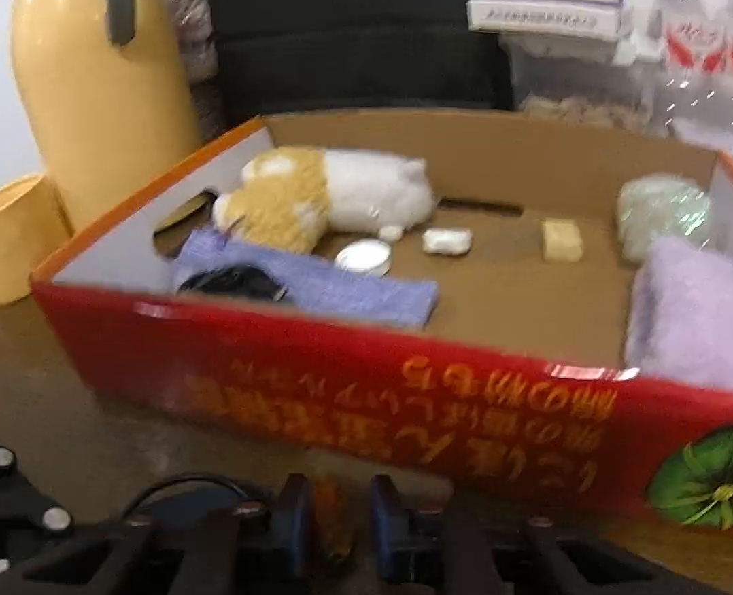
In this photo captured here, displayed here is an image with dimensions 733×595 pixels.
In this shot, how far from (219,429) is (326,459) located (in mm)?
50

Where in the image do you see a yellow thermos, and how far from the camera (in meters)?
(93, 68), 0.291 meters

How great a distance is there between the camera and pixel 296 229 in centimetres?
26.6

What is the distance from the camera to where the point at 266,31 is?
38.6 centimetres

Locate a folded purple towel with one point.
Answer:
(691, 313)

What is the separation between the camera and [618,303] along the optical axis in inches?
9.18

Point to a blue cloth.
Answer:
(311, 286)

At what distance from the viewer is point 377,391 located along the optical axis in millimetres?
143

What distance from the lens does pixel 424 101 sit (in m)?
0.37

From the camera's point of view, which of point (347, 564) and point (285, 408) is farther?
point (285, 408)

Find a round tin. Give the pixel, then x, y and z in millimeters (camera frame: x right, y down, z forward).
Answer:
(365,255), at (0, -23, 276)

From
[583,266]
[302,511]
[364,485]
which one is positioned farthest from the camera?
[583,266]

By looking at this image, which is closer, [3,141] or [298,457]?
[298,457]

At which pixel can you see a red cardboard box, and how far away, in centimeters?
[406,394], 13.9 centimeters

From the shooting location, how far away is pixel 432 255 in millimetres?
284

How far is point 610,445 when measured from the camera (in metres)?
0.12

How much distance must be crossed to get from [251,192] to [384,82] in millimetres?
171

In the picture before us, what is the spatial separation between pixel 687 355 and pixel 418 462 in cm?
9.9

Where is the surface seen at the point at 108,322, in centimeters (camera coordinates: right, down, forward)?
(-9.7, 0.7, 17.4)

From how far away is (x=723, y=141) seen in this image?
29.1cm

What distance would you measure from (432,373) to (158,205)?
0.20 metres

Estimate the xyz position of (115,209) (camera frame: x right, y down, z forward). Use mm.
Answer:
(-129, -49, 238)
